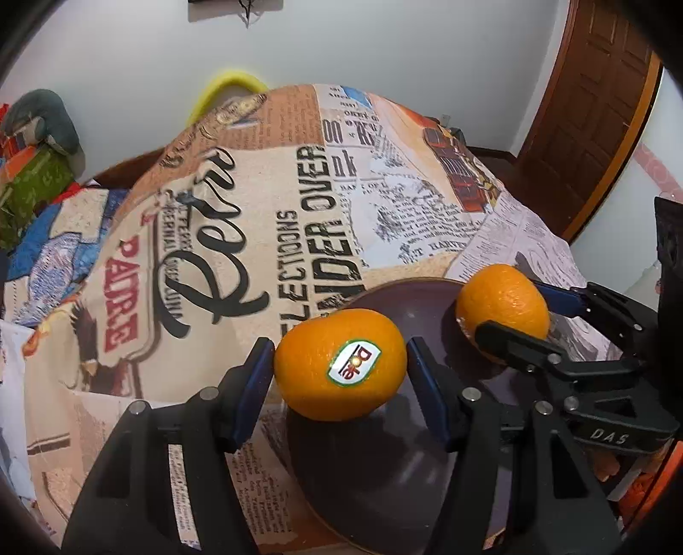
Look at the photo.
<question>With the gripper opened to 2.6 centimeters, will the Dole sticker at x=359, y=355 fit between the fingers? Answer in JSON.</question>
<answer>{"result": true}</answer>
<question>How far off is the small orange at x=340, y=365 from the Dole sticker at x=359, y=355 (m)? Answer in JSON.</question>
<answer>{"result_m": 0.008}</answer>
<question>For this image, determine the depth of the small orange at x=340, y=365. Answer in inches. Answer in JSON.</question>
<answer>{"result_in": 3.6}</answer>
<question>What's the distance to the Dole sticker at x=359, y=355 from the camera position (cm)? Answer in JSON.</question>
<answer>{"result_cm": 9.4}</answer>
